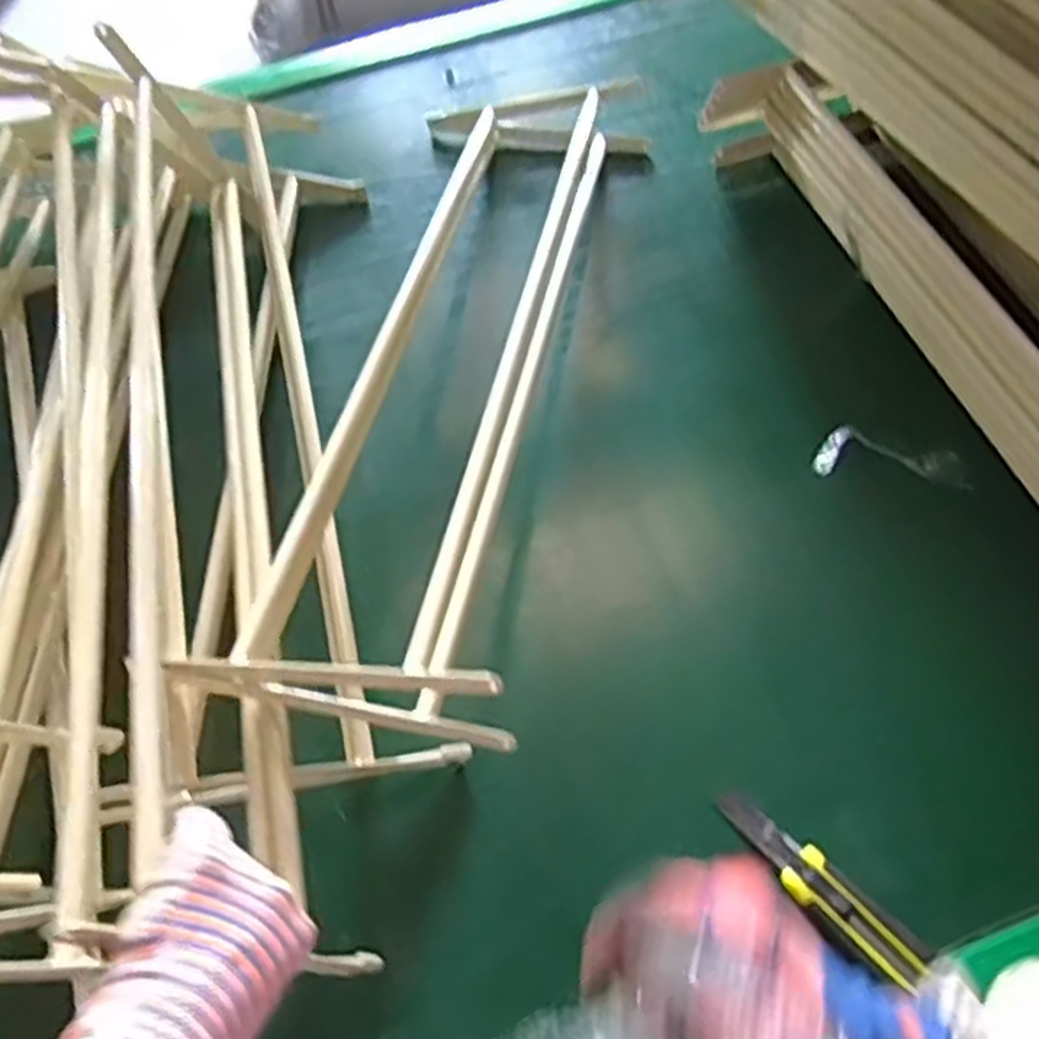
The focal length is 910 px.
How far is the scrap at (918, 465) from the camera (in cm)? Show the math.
Endpoints: (814, 454), (966, 469)
Physical size ≈ 11.9 cm
Size in pixels = √((966 − 814)² + (469 − 454)²) = 153 px
Depth = focal length × physical size / size in pixels = 910 × 11.9 / 153 = 70.8 cm
